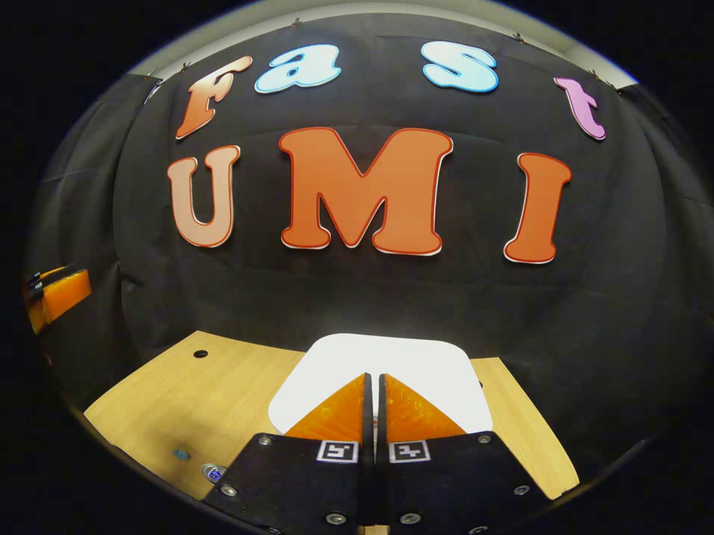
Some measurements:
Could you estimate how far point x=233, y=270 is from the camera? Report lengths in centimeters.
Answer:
About 55.4 centimeters from the camera.
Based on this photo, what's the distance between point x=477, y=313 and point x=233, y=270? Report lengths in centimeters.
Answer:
61.7 centimeters or so.
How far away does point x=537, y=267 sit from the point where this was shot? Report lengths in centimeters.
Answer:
It's about 44.0 centimeters away.
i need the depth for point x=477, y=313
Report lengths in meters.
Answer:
0.500 meters.
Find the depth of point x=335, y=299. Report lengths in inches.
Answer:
The depth is 21.1 inches.
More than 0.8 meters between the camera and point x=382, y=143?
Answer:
no
